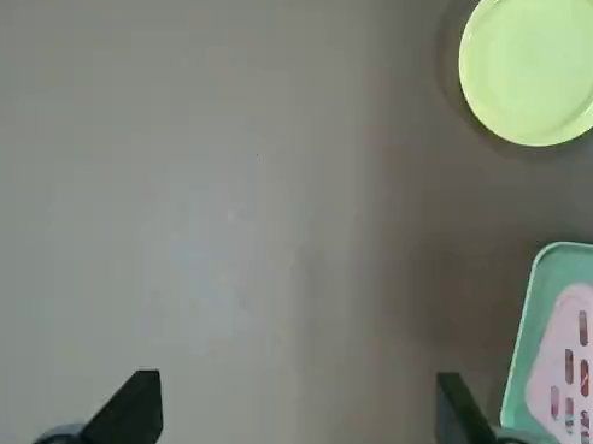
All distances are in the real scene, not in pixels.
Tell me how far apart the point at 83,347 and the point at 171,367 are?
0.366 feet

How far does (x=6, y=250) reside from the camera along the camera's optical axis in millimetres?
576

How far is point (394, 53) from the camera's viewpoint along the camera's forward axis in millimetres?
512

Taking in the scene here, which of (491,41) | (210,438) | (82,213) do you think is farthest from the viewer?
(210,438)

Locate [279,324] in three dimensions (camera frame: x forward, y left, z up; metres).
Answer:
(0.573, 0.021, -0.125)

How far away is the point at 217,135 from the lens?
53.8 cm

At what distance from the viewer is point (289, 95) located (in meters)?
0.53

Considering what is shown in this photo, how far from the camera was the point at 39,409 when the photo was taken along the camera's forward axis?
611 mm

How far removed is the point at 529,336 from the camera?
1.820 ft

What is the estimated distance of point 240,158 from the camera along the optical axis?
0.54 metres

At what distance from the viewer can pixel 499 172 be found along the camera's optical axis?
1.729ft

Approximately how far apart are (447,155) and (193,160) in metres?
0.29

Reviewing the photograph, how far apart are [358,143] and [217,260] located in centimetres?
21.5

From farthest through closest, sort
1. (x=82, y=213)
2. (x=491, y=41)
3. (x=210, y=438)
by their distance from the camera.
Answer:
(x=210, y=438), (x=82, y=213), (x=491, y=41)

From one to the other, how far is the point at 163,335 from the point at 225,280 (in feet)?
0.35

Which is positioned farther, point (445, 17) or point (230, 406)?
point (230, 406)

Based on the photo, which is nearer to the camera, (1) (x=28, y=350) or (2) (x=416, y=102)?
(2) (x=416, y=102)

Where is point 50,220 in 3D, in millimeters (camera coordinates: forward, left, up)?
(567, 289, 1)

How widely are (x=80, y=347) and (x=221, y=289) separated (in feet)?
0.64

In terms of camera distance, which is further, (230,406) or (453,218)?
(230,406)

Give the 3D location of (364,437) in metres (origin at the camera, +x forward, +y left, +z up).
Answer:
(0.592, -0.088, -0.278)

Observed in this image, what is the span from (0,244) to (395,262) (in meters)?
0.47

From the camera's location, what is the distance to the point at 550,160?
1.710 ft
